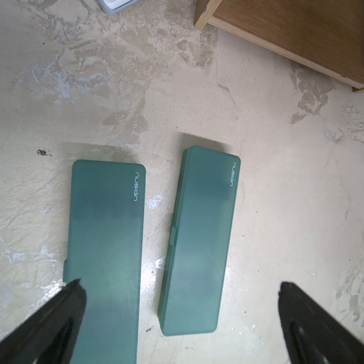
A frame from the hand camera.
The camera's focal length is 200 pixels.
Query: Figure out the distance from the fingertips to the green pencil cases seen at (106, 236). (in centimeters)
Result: The straight-line distance between the gripper tips and the green pencil cases seen at (106, 236) is 12.1 centimeters.
